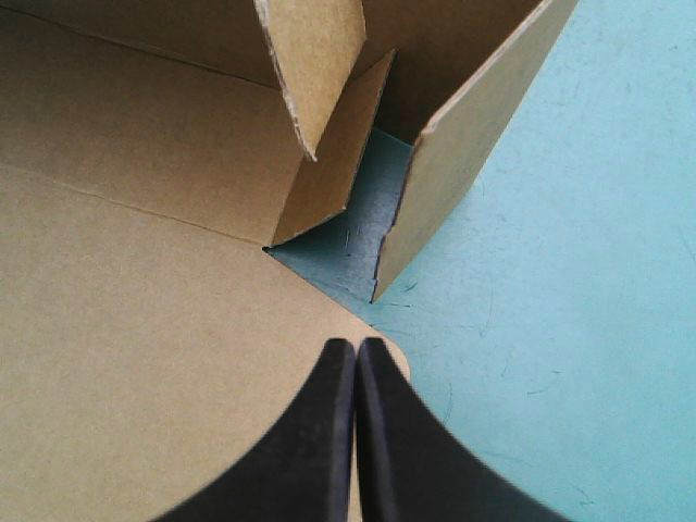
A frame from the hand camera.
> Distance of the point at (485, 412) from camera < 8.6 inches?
no
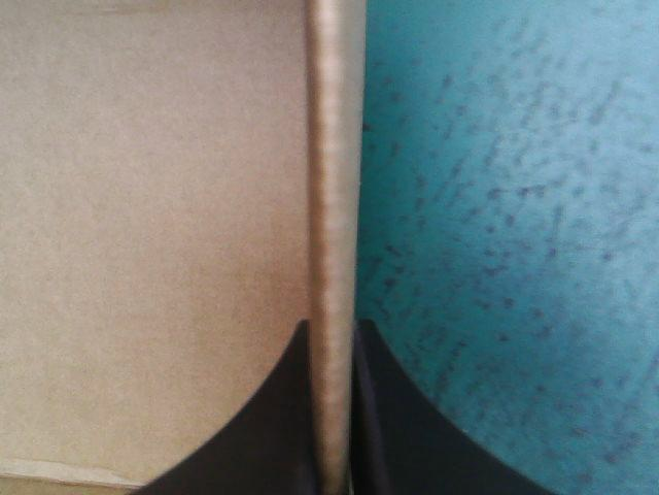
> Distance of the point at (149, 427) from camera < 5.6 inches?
no
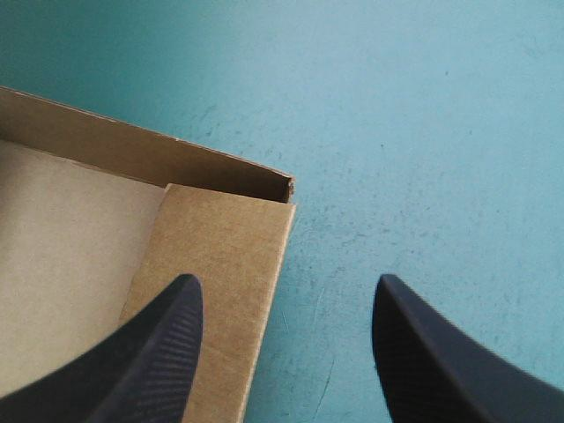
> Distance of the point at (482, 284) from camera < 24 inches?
yes
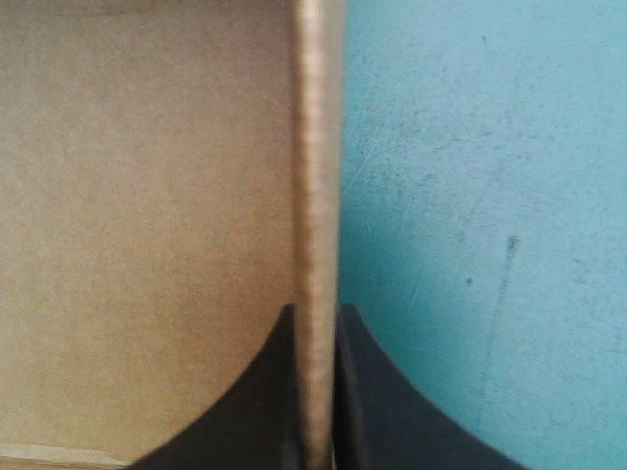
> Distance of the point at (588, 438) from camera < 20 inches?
yes
